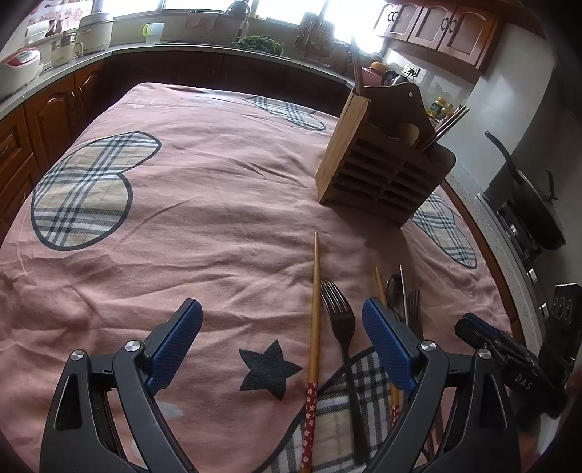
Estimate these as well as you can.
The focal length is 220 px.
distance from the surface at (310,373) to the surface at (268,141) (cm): 31.3
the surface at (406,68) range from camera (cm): 116.8
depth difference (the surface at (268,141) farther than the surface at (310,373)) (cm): 18.5
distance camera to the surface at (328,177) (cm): 25.8
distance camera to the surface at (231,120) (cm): 34.7
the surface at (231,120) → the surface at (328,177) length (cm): 21.4
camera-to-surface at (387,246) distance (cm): 26.0
